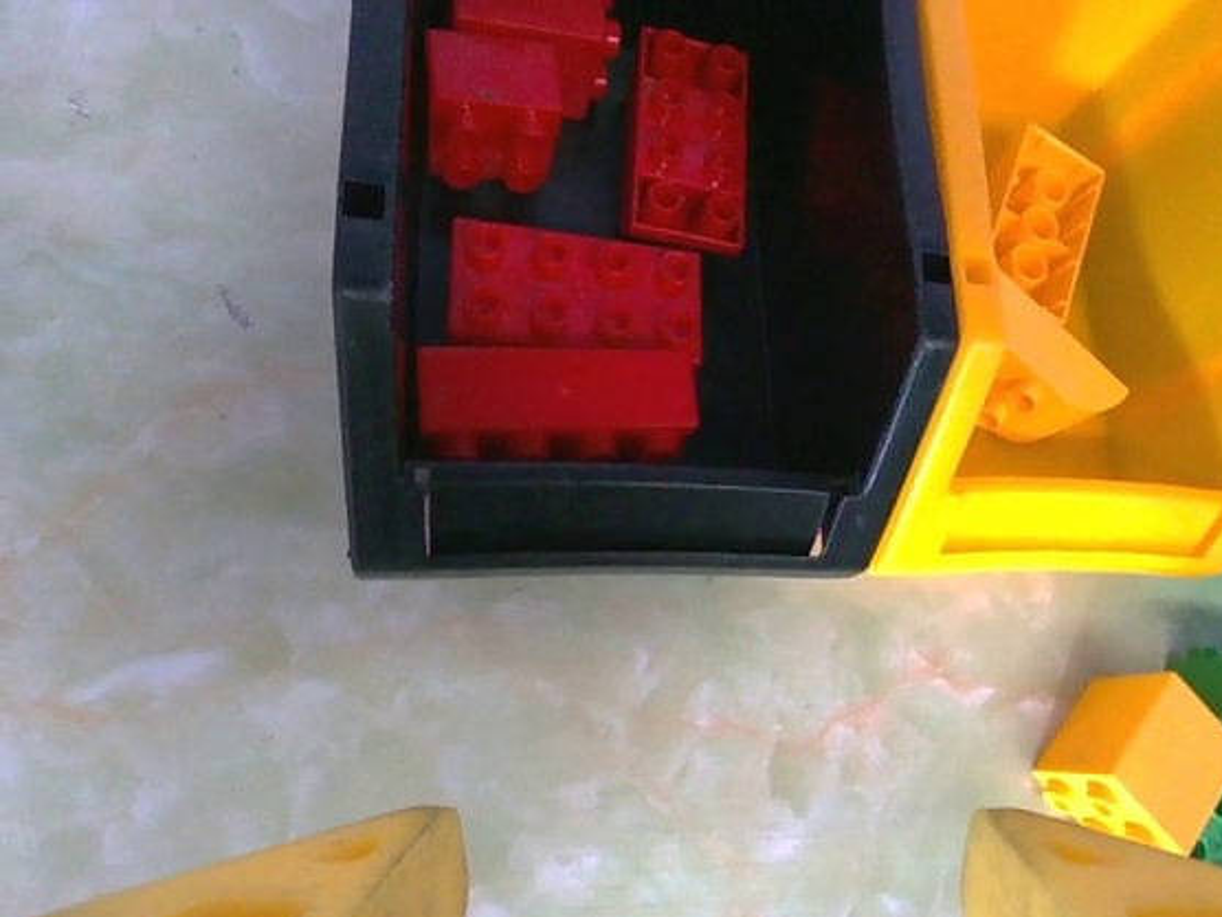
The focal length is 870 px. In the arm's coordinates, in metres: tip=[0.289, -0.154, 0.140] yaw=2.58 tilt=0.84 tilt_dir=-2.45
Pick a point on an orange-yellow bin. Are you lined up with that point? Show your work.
Orange-yellow bin: pixel (1214, 297)
Spot straight below the gripper: (541, 778)
Gap right in the picture ≈ 0.177 m
Gap up in the picture ≈ 0.137 m
Picture right, in the arm's axes = (cos(yaw), sin(yaw)) = (cos(2.58), sin(2.58)) = (-0.846, 0.533)
Picture up, in the arm's axes = (-sin(yaw), cos(yaw)) = (-0.533, -0.846)
Move = gap right · picture right + gap up · picture up = 0.177 · (-0.846, 0.533) + 0.137 · (-0.533, -0.846) = (-0.223, -0.022) m
Target = tip + move = (0.289, -0.154) + (-0.223, -0.022) = (0.066, -0.176) m
Length of the move = √((-0.223)² + (-0.022)²) = 0.224 m
Lined up (within 0.02 m)? 0.224 ≥ 0.02, so no
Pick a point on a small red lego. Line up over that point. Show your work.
Small red lego: pixel (686, 181)
Spot straight below the gripper: (541, 778)
Gap right in the picture ≈ 0.024 m
Gap up in the picture ≈ 0.156 m
Picture right, in the arm's axes = (cos(yaw), sin(yaw)) = (cos(2.58), sin(2.58)) = (-0.846, 0.533)
Picture up, in the arm's axes = (-sin(yaw), cos(yaw)) = (-0.533, -0.846)
Move = gap right · picture right + gap up · picture up = 0.024 · (-0.846, 0.533) + 0.156 · (-0.533, -0.846) = (-0.103, -0.119) m
Target = tip + move = (0.289, -0.154) + (-0.103, -0.119) = (0.186, -0.273) m
Length of the move = √((-0.103)² + (-0.119)²) = 0.157 m
Lined up already (within 0.02 m)? 0.157 ≥ 0.02, so no
